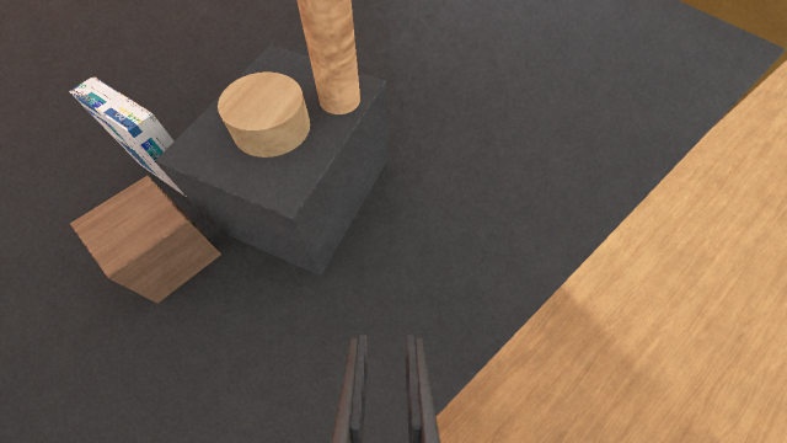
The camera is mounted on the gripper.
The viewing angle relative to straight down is 29 deg.
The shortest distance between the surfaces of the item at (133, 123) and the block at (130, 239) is 1.1 cm.
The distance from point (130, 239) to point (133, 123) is 6.1 cm.
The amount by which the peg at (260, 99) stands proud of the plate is 1.8 cm.
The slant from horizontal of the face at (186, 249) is 90 deg.
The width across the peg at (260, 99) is 3.9 cm.
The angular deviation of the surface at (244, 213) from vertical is 0 deg.
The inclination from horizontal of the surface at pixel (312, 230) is 90 deg.
